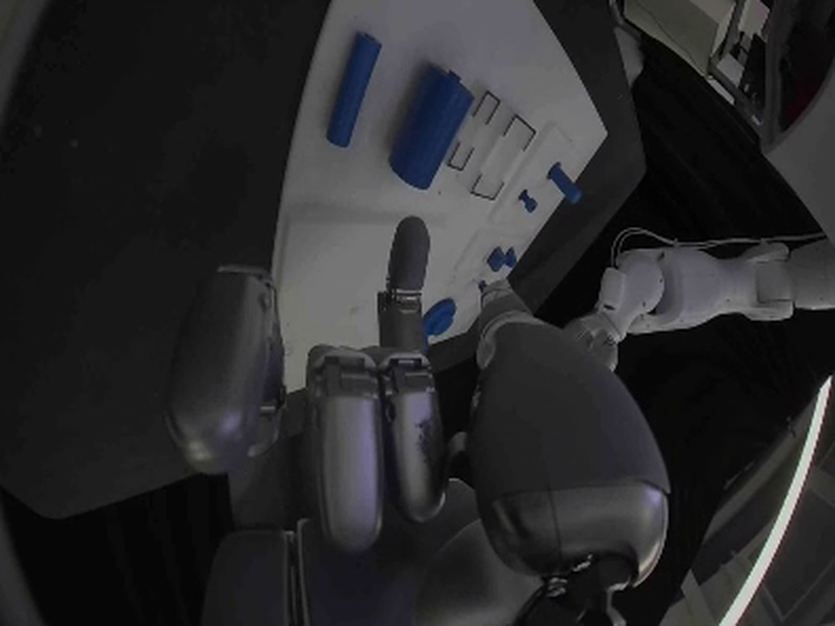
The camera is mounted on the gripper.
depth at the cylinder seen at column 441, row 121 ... 15.3 centimeters
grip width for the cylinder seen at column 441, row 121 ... 3.1 centimeters
